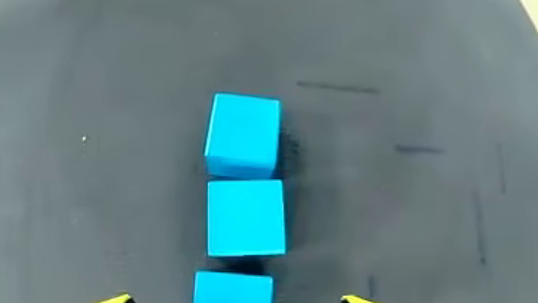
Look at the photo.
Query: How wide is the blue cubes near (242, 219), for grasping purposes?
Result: 3.0 centimeters.
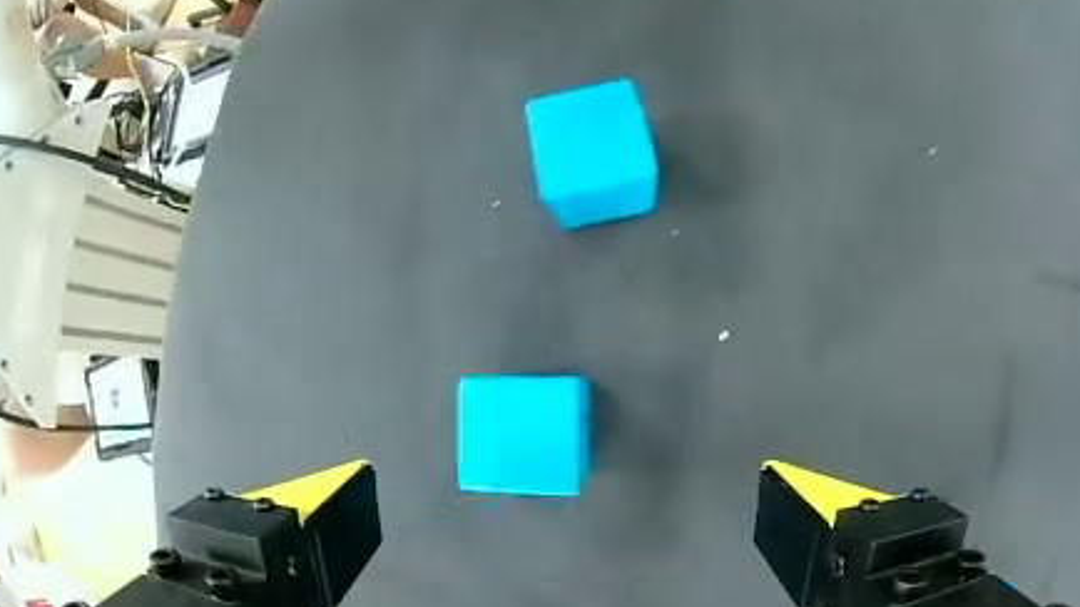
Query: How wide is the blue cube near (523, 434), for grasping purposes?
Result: 3.3 centimeters.
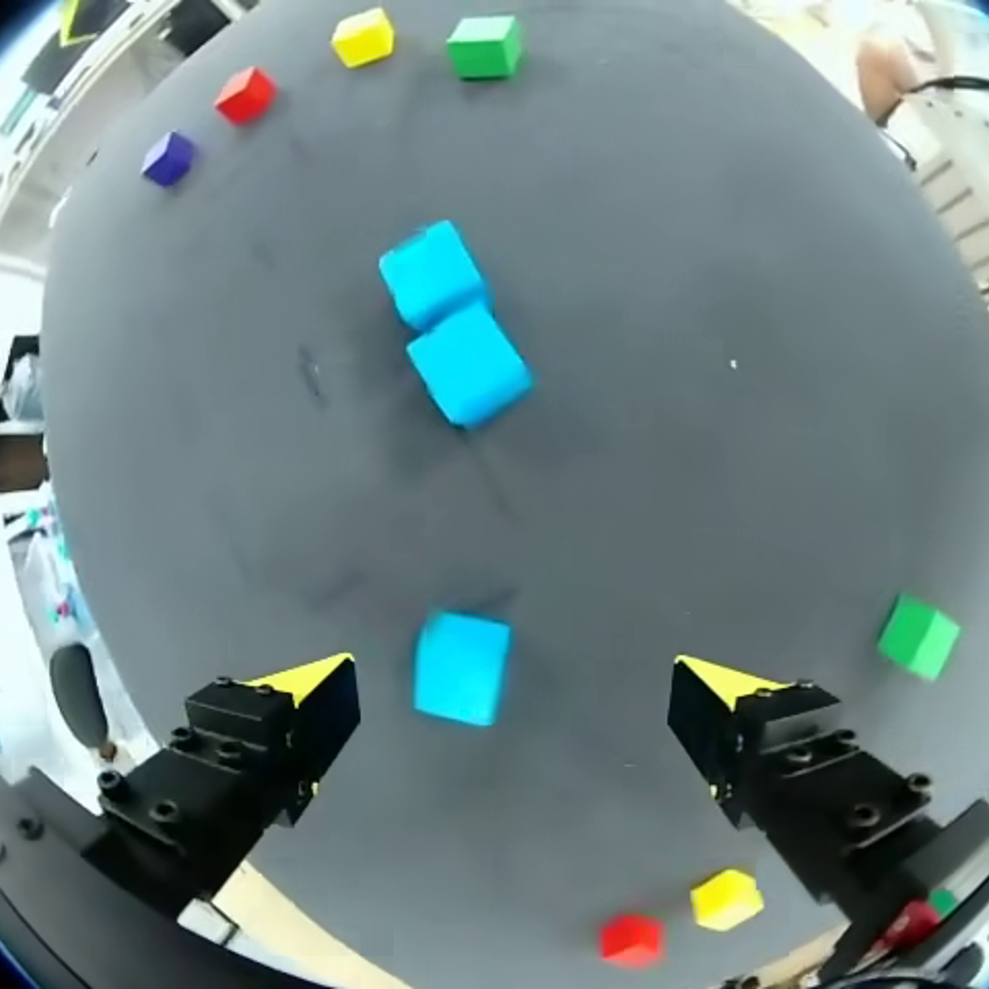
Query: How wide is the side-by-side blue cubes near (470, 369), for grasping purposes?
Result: 3.1 centimeters.
